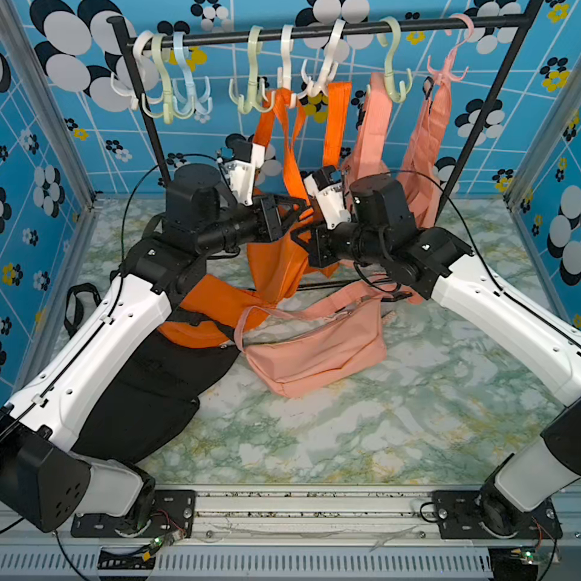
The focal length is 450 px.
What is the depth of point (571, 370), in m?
0.441
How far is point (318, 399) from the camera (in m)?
0.878
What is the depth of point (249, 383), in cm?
89.6
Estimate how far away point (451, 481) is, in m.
0.787
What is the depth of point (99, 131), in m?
1.109
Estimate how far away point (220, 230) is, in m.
0.588
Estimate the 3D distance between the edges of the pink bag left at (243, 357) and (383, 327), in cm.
28.7
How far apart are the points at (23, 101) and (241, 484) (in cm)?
90.1
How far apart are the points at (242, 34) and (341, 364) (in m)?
0.604
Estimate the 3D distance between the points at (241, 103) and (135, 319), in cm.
38.2
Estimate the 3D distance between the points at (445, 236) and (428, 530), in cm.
52.3
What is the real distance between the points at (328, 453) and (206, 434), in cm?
23.0
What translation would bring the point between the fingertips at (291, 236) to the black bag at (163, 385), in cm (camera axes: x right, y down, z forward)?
-24.8, 29.5, 11.9
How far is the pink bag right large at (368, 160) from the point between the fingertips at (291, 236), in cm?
19.2
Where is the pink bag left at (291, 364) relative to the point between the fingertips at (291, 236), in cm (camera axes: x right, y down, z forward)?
0.5, 25.2, 11.5
